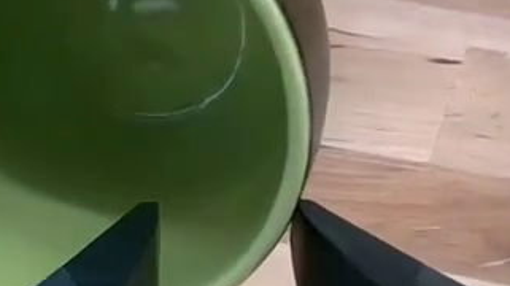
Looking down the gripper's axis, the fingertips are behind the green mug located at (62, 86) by 6 centimetres.
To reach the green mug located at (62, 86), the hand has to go left.
